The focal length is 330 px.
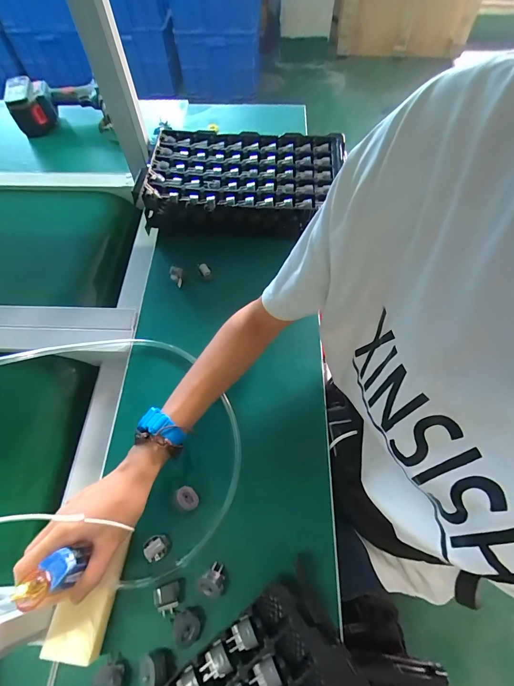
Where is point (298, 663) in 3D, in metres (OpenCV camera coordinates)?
(0.043, 0.326, 0.334)

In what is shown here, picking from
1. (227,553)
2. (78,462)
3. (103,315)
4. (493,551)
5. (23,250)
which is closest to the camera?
(493,551)

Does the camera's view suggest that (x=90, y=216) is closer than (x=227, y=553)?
No

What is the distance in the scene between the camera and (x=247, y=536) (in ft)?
1.292

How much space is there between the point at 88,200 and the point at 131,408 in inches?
19.06

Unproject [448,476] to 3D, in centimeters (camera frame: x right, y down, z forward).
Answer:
(15.0, 10.5, 25.7)

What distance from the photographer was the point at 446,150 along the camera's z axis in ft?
0.671

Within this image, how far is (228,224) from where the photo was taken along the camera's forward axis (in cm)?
58.0

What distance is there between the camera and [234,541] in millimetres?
390

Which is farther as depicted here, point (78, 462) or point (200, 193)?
point (200, 193)

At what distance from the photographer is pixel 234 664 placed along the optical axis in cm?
31.8

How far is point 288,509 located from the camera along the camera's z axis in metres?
0.411

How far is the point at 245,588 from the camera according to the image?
1.198 feet

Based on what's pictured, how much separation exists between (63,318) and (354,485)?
20.26 inches

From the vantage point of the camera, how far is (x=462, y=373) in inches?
8.98

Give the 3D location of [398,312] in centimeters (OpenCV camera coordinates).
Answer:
(11.7, -2.6, 27.2)

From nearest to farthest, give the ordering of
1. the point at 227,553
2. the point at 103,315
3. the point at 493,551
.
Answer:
the point at 493,551
the point at 227,553
the point at 103,315

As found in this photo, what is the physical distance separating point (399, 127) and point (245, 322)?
253mm

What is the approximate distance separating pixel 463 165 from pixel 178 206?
0.457m

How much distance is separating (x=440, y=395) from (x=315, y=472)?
23.6cm

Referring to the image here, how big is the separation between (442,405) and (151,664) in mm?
373

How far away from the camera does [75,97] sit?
77.7cm

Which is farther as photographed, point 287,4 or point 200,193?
point 287,4
